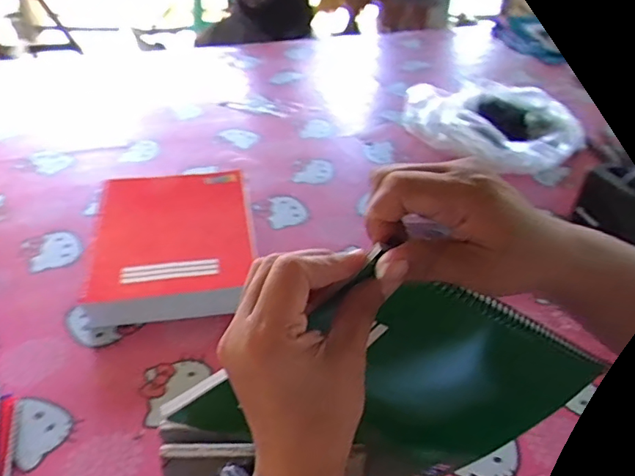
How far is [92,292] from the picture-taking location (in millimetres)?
611

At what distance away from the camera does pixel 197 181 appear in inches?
31.36

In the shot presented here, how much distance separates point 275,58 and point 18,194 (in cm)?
70.0

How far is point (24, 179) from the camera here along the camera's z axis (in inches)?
33.57

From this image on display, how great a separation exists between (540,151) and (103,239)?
0.673m

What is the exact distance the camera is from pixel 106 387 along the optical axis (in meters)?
0.564

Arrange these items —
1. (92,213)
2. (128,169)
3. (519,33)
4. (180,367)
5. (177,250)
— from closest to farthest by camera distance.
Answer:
(180,367), (177,250), (92,213), (128,169), (519,33)

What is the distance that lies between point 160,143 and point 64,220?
235 mm

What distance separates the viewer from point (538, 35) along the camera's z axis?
144.7 cm

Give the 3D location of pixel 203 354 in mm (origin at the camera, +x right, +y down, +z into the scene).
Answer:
(-125, 128, 597)

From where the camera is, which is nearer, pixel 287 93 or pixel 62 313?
pixel 62 313

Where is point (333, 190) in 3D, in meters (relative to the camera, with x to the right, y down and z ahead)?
(0.025, -0.077, 0.872)

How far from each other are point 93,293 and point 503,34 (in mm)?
1257

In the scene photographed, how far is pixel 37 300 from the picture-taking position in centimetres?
65.7

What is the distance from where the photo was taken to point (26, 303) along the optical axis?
0.653m

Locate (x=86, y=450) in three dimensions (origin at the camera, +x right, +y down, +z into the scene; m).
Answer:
(-0.216, 0.198, 0.507)

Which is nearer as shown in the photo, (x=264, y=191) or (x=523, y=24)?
(x=264, y=191)

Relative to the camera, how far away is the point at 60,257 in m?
0.714

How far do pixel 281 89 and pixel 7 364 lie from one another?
78.5 centimetres

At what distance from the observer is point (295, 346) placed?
234 mm

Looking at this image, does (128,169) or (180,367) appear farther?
(128,169)

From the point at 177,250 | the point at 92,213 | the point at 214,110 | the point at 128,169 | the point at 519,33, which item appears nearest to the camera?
the point at 177,250
